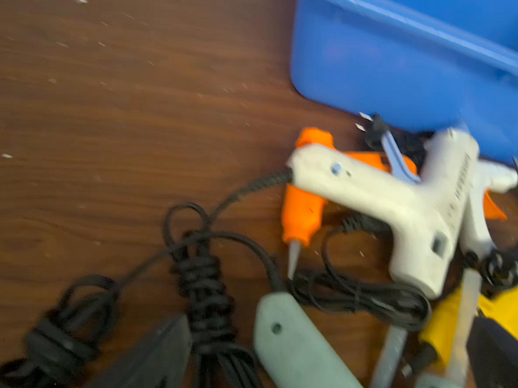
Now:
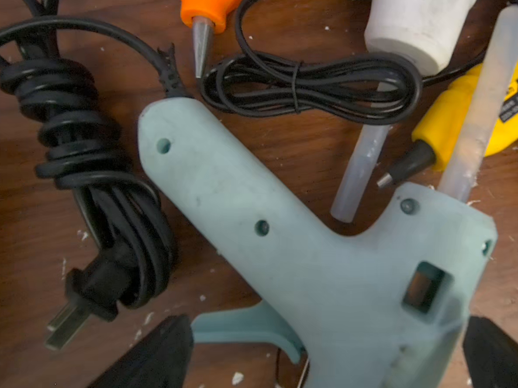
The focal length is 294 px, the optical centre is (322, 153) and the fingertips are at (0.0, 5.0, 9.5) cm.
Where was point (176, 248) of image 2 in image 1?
out of view
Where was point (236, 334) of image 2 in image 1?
out of view
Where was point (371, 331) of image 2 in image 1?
out of view
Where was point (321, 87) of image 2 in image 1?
[374, 300]
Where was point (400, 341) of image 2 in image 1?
out of view
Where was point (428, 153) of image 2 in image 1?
[432, 352]
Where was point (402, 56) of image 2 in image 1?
[418, 288]
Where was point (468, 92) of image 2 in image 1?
[453, 314]
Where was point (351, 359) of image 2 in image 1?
out of view
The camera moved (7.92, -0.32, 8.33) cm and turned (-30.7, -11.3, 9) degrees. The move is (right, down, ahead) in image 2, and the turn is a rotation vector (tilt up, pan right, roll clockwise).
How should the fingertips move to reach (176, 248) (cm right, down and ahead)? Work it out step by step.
Same point in image 1: out of view, so can't triangulate
Depth by eye ≈ 12.0 cm
Right of the camera ≈ -5.9 cm
Down from the camera ≈ 3.6 cm
Offset = (right, down, depth) - fingertips = (-5.9, 3.6, 12.0) - (0.0, 5.0, 9.5) = (-5.9, -1.4, 2.5) cm
Between the fingers? no
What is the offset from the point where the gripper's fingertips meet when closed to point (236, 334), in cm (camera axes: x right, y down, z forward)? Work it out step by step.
Same point in image 1: out of view, so can't triangulate
Depth by eye ≈ 11.4 cm
Right of the camera ≈ -3.3 cm
Down from the camera ≈ 6.5 cm
Offset = (right, down, depth) - fingertips = (-3.3, 6.5, 11.4) - (0.0, 5.0, 9.5) = (-3.3, 1.5, 1.9) cm
Between the fingers? no
